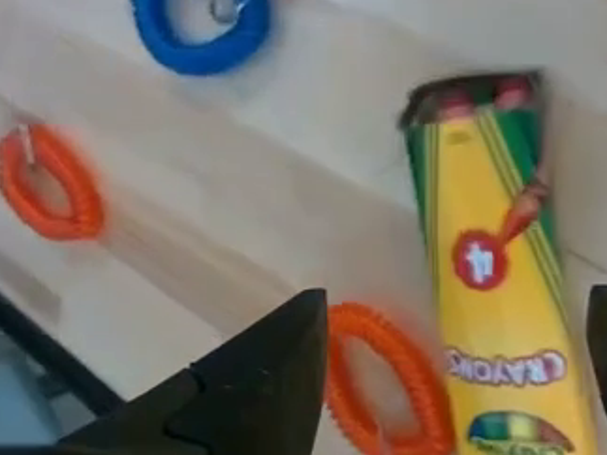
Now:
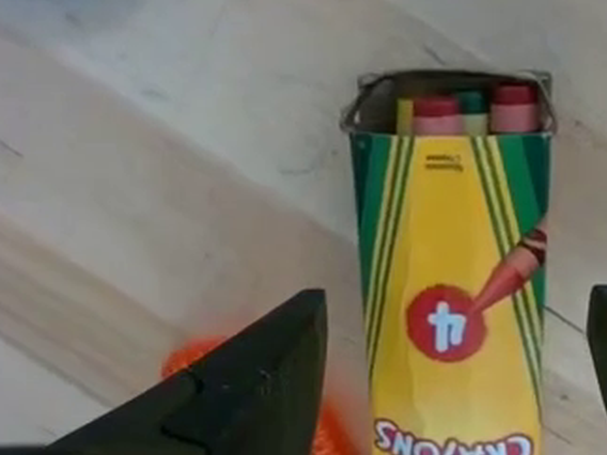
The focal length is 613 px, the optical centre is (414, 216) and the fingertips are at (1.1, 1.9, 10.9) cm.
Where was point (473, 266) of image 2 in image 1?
[490, 212]
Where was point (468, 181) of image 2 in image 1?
[478, 148]
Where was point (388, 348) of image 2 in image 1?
[444, 287]
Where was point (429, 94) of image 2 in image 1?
[451, 95]
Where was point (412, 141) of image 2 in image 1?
[438, 126]
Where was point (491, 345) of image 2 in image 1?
[513, 273]
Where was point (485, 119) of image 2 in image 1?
[492, 105]
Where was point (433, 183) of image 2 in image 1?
[455, 154]
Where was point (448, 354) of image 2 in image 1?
[484, 284]
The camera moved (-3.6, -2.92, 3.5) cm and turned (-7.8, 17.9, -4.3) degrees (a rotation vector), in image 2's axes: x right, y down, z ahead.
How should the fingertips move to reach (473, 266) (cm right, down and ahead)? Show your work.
Same point in image 1: (490, 212)
Lens distortion: small
Without the rotation = (490, 212) rotated by (7.8, -17.9, 4.3) degrees = (300, 125)
Parallax in x = 300 - 473 = -173 px
Pixels from centre = 300 - 414 = -114 px
Depth = (focal length * move right - pixels from centre * move ahead) / parallax = (613 * (-3.6) - (-114) * 3.5) / (-173) = (-2206.8 - (-399)) / (-173) = -1807.8 / (-173) = 10.4 cm
Right of the camera = (x - centre x) * depth / focal length = (473 - 414) * 10.4 / 613 = 1.0 cm
Down from the camera = (y - centre y) * depth / focal length = (266 - 216) * 10.4 / 613 = 0.8 cm
Offset = (right, down, depth) - fingertips = (1.0, 0.8, 10.4) - (1.1, 1.9, 10.9) = (-0.1, -1.1, -0.5) cm
Would closing now pinch that exact spot? maybe
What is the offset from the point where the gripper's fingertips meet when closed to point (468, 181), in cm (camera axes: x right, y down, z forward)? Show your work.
Same point in image 1: (478, 148)
Lens distortion: small
Without the rotation = (478, 148) rotated by (7.8, -17.9, 4.3) degrees = (292, 57)
Parallax in x = 292 - 468 = -176 px
Pixels from centre = 292 - 414 = -122 px
Depth = (focal length * move right - pixels from centre * move ahead) / parallax = (613 * (-3.6) - (-122) * 3.5) / (-176) = (-2206.8 - (-427)) / (-176) = -1779.8 / (-176) = 10.1 cm
Right of the camera = (x - centre x) * depth / focal length = (468 - 414) * 10.1 / 613 = 0.9 cm
Down from the camera = (y - centre y) * depth / focal length = (181 - 216) * 10.1 / 613 = -0.6 cm
Offset = (right, down, depth) - fingertips = (0.9, -0.6, 10.1) - (1.1, 1.9, 10.9) = (-0.2, -2.5, -0.8) cm
Would closing now pinch that exact spot? no
